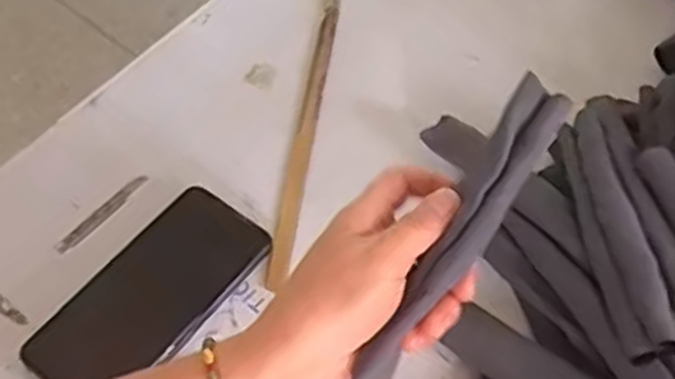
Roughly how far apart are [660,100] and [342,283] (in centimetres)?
30.5

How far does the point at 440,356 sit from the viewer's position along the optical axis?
20.24 inches

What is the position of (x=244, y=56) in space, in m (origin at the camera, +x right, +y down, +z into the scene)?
(-0.075, -0.106, 0.652)

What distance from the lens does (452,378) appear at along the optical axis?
50.7cm

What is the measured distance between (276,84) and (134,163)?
0.127 meters

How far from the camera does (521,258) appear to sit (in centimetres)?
50.5

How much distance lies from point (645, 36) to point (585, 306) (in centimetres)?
27.4

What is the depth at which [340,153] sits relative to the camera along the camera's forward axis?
1.955 feet

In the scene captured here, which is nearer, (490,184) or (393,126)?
(490,184)

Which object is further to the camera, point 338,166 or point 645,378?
point 338,166

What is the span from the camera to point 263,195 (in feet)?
1.934

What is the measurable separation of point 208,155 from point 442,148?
0.568 feet

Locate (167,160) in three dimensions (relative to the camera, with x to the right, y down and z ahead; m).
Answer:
(-0.126, -0.022, 0.603)

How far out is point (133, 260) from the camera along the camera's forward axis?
560 millimetres

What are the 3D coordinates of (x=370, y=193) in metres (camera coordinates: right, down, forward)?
(0.018, 0.002, 0.438)

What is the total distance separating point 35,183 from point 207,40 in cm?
17.7

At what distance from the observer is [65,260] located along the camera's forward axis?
568 mm

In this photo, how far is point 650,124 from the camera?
566 millimetres

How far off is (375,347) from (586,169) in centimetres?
21.5

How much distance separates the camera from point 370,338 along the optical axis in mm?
400

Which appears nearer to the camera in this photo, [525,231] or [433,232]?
[433,232]

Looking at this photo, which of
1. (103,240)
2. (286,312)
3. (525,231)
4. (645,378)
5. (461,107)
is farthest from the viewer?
(461,107)

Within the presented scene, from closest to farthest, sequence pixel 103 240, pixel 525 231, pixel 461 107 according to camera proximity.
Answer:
pixel 525 231 → pixel 103 240 → pixel 461 107
